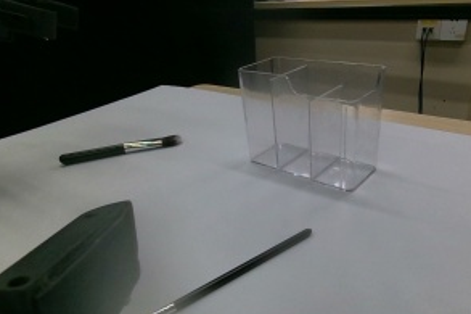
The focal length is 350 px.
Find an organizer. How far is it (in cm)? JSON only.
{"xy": [311, 99], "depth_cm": 29.5}
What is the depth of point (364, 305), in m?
0.213
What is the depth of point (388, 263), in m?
0.241
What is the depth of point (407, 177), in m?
0.334
